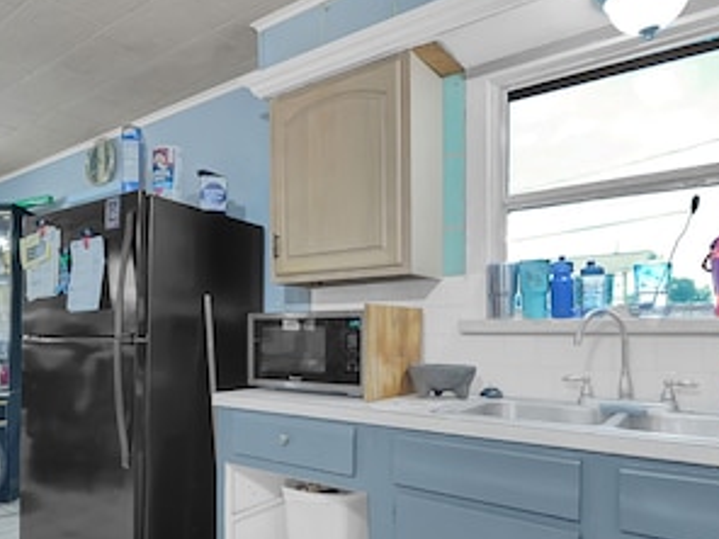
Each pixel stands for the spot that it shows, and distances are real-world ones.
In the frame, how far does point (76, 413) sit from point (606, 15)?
7.60 feet

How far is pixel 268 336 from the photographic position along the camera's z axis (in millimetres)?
2209

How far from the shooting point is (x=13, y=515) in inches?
123

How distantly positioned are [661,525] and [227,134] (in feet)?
8.69

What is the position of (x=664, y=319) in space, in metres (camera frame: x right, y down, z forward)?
(0.86, 0.17, 1.92)

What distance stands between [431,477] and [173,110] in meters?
2.76

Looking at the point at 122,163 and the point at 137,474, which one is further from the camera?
the point at 122,163

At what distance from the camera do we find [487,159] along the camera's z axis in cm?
231

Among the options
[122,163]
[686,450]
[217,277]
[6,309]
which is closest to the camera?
[686,450]

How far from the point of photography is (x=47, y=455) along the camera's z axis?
7.38ft

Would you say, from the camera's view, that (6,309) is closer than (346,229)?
No

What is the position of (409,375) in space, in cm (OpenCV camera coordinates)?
(15, 39, 215)

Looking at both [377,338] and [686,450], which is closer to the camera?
[686,450]

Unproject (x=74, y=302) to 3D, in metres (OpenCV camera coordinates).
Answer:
(-1.16, 0.13, 2.18)

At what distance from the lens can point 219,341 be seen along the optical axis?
93.4 inches

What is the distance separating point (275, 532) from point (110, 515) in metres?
0.66

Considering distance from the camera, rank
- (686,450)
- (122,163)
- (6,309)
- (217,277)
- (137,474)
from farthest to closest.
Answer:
1. (6,309)
2. (122,163)
3. (217,277)
4. (137,474)
5. (686,450)

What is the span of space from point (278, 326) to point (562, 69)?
1.33 meters

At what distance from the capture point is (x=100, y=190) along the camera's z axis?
389 centimetres

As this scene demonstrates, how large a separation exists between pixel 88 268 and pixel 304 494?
1198 mm

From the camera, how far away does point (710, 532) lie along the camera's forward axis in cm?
129

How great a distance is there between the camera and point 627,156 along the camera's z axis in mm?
2196

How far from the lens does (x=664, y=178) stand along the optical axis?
2092mm
